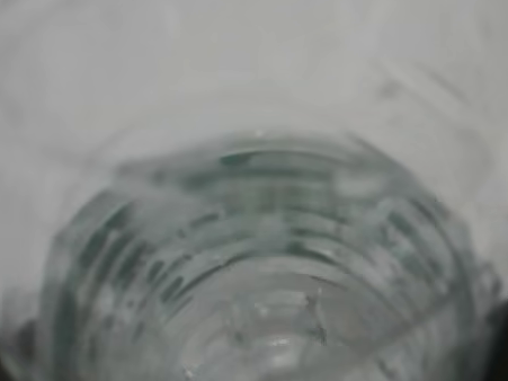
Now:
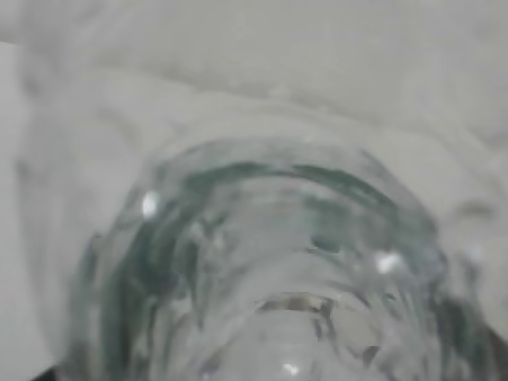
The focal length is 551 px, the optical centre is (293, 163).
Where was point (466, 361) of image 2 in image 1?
on the gripper
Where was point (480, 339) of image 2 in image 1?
on the gripper
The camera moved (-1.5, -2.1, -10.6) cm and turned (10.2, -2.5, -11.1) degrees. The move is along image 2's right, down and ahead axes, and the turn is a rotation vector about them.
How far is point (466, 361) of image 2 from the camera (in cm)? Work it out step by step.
Same point in image 1: it moves with the camera, so can't triangulate
Estimated depth ≈ 7.8 cm
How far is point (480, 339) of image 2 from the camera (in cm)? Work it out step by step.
Same point in image 1: it moves with the camera, so can't triangulate
Estimated depth ≈ 8.4 cm
